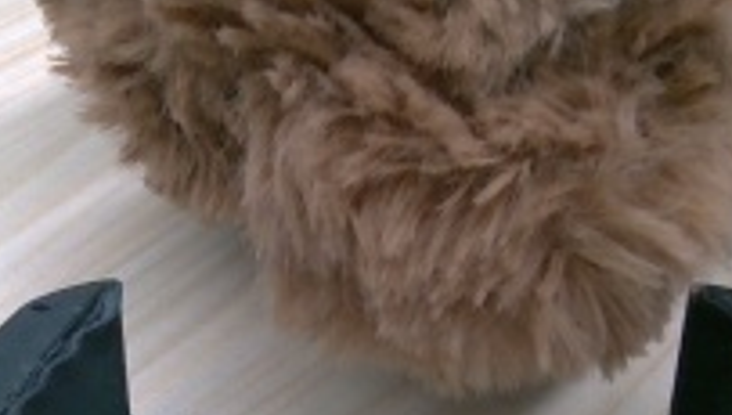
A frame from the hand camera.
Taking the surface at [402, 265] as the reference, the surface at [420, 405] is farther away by 65 mm.
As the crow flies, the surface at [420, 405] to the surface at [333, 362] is 19 mm.
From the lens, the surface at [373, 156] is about 73 mm away.
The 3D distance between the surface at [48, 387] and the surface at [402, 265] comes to 36 mm.
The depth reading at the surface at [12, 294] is 162 mm.
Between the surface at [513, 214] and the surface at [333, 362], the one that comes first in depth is the surface at [513, 214].
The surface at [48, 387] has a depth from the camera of 72 mm.
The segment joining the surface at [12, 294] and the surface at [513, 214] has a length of 127 mm.
